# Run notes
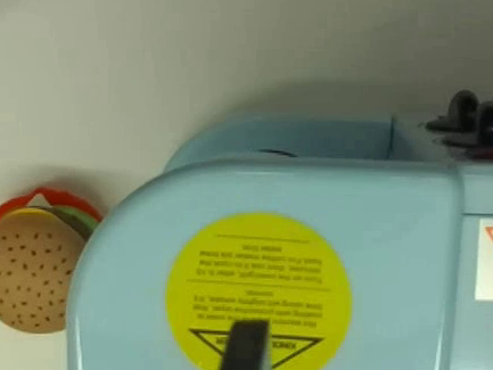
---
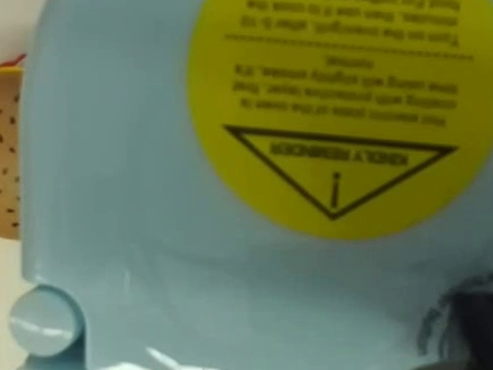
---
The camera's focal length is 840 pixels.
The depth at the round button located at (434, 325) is 17.2 cm.
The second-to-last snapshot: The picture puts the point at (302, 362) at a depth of 29.1 cm.
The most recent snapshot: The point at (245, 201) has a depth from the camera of 17.3 cm.
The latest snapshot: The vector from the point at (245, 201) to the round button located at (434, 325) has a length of 4.8 cm.
